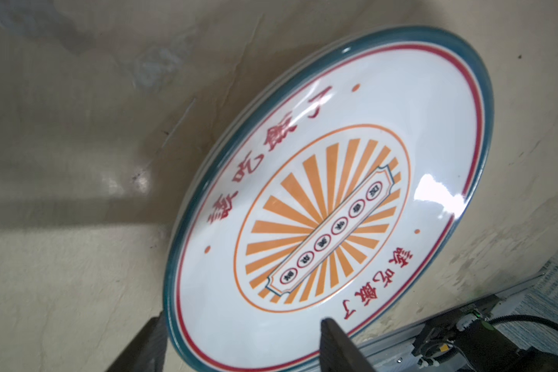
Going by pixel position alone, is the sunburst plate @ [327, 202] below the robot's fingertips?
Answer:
no
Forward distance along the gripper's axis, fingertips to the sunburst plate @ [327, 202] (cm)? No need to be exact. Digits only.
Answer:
6
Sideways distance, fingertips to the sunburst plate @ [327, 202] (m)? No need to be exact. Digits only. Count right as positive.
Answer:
0.04
